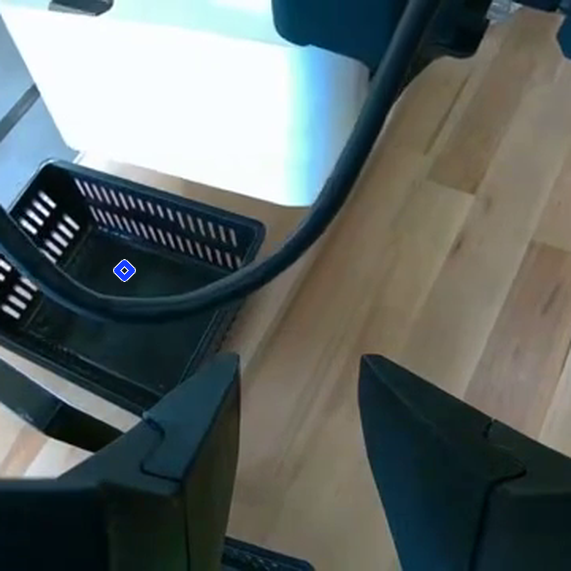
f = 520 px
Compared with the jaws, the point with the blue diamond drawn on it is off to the left.
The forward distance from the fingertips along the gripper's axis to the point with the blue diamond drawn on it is 0.235m.
